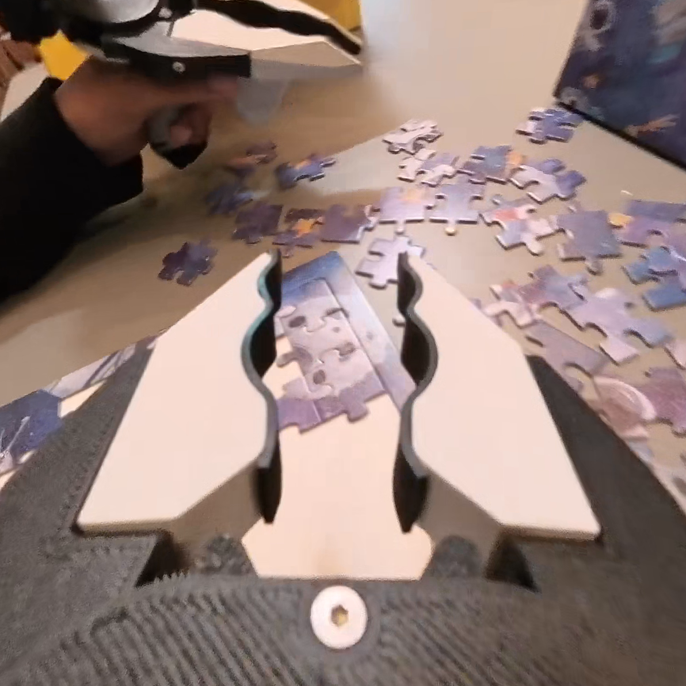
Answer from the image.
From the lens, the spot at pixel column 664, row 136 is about 24.0 cm away.
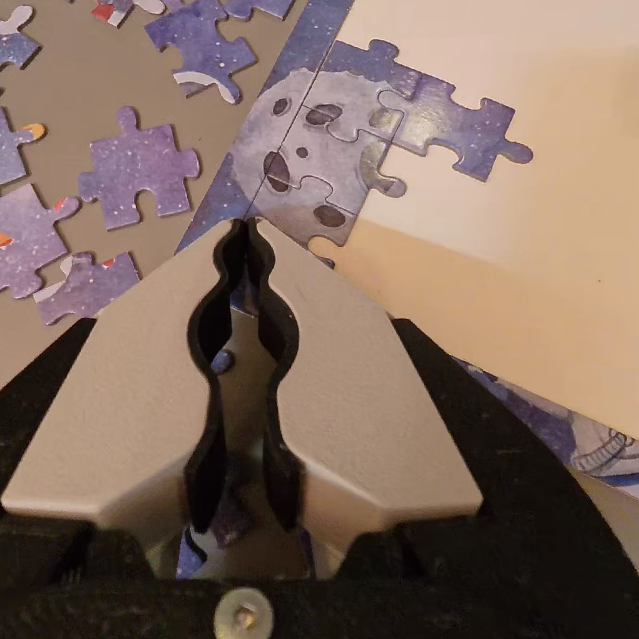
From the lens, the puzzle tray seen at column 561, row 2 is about 17.6 cm away.
